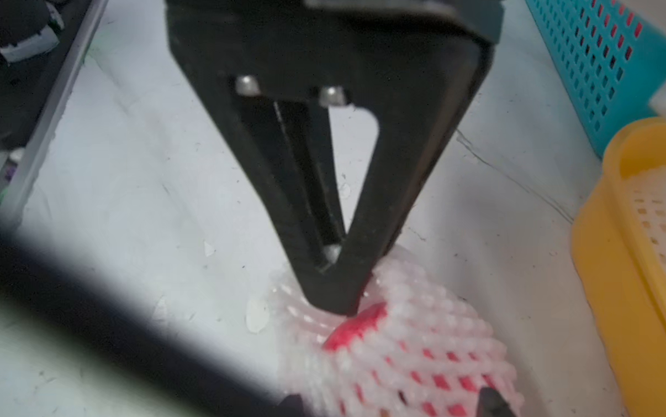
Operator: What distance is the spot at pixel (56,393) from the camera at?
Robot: 7.2 inches
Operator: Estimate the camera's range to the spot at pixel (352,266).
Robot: 3.9 inches
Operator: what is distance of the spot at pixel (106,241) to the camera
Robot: 8.7 inches
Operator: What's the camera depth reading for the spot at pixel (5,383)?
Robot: 7.3 inches
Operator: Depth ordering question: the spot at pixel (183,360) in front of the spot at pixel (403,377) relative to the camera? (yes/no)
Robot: no
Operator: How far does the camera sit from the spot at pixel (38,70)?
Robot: 11.4 inches
